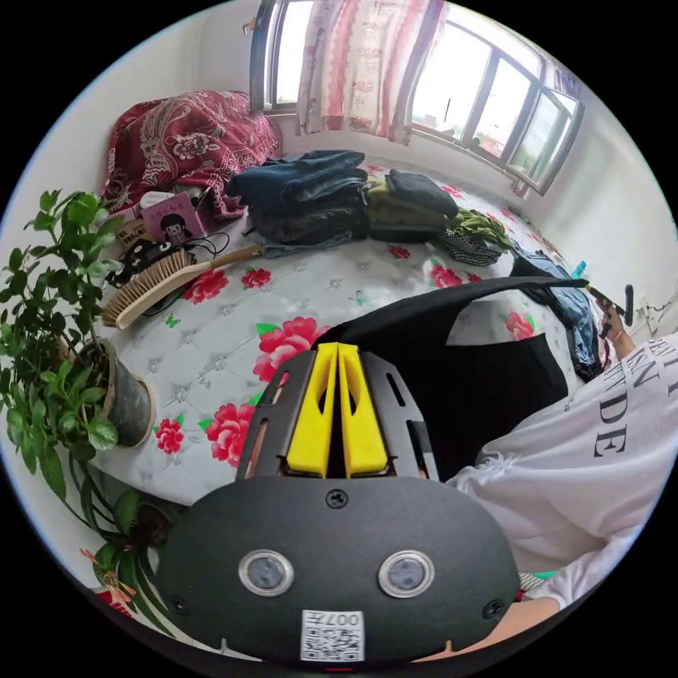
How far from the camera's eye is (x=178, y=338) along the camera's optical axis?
17.48 inches

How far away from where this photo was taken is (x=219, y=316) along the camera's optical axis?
1.598 ft

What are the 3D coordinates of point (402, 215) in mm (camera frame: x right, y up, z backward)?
(227, 463, -611)

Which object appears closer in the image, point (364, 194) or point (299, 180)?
point (299, 180)

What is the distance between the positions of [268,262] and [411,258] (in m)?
0.520

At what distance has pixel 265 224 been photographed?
520 mm

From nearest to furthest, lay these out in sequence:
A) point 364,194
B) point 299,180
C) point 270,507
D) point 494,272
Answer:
point 270,507 < point 299,180 < point 364,194 < point 494,272

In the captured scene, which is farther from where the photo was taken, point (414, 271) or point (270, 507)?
point (414, 271)

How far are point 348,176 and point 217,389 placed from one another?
31.25 inches

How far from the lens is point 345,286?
0.580 m

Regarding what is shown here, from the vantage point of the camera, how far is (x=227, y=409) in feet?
1.274

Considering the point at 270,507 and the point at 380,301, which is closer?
the point at 270,507

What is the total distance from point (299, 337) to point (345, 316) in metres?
0.135

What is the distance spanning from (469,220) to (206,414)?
1.098 m

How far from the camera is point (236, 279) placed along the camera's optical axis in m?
0.550

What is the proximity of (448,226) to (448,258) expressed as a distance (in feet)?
0.468

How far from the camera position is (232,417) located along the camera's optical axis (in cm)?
38.3

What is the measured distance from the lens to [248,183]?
41.8 centimetres

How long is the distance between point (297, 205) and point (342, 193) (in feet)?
0.621

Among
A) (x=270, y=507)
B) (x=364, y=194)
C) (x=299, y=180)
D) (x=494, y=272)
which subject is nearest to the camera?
(x=270, y=507)

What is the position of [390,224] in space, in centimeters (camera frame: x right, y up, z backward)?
(18.7, 44.2, -64.9)

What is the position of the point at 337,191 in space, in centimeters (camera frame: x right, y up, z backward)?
(-0.9, 52.0, -56.0)

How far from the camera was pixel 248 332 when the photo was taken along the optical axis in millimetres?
476
